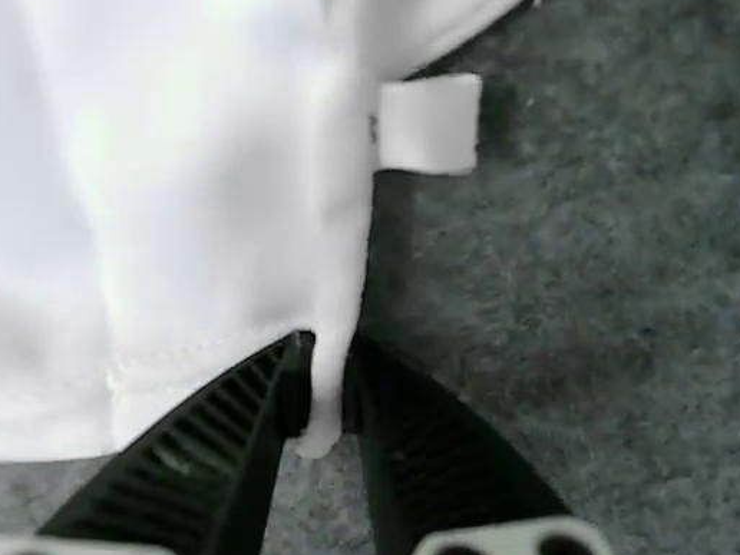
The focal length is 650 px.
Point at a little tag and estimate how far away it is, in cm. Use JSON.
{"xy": [429, 122], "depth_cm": 11.1}
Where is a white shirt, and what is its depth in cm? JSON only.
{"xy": [114, 122], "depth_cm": 11.3}
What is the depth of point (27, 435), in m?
0.130
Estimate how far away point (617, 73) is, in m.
0.119
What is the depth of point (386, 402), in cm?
10.8
